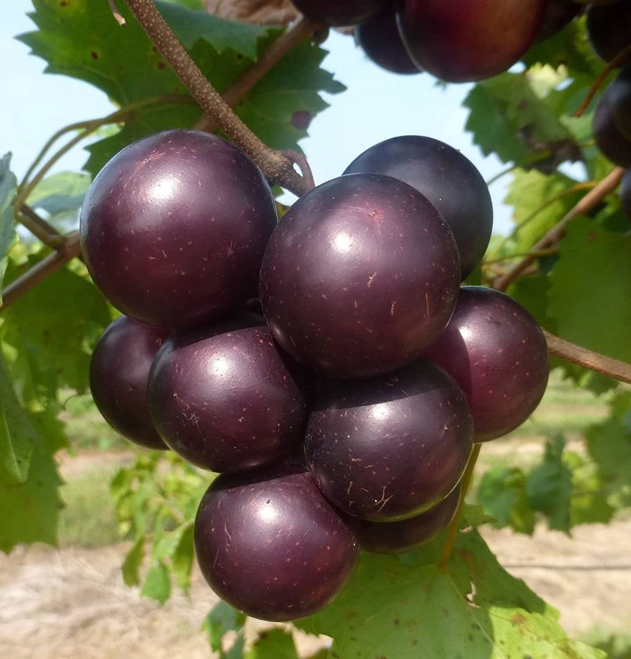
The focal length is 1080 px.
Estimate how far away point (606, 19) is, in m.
0.193
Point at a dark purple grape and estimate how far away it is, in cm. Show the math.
Pixel: (359, 277)
Opposite edges: (302, 361), (418, 191)
Apparent span = √((418 - 302)² + (361 - 191)²) = 206 px
Actual span ≈ 2.7 cm
Distance = focal length · actual span / apparent span = 1080 · 2.7 / 206 = 14.2 cm
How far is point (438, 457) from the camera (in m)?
0.148
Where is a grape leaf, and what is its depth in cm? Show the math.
Pixel: (518, 124)
Opposite edges: (471, 89), (577, 159)
Apparent span = √((577 - 471)² + (159 - 89)²) = 127 px
Actual span ≈ 3.1 cm
Distance = focal length · actual span / apparent span = 1080 · 3.1 / 127 = 26.4 cm
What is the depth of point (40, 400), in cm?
25.7
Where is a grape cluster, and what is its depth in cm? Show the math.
Pixel: (311, 351)
Opposite edges: (176, 130), (416, 546)
Apparent span = √((416 - 176)² + (546 - 130)²) = 480 px
Actual span ≈ 6.7 cm
Distance = focal length · actual span / apparent span = 1080 · 6.7 / 480 = 15.1 cm
